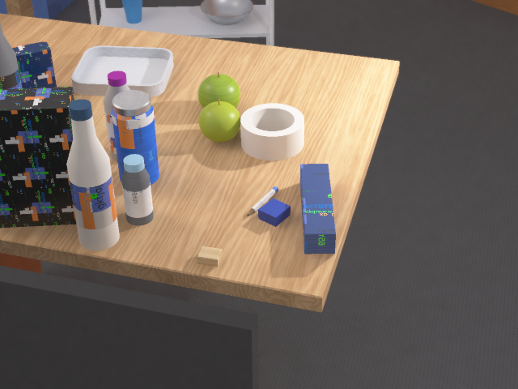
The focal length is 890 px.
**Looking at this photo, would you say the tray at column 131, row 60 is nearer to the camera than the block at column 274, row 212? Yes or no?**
no

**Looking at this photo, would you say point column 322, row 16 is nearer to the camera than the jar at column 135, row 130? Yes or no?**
no

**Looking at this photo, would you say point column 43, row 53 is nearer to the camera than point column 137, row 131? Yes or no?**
no

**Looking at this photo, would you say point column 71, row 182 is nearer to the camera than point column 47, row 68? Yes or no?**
yes

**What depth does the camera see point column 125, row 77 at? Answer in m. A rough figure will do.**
1.4 m

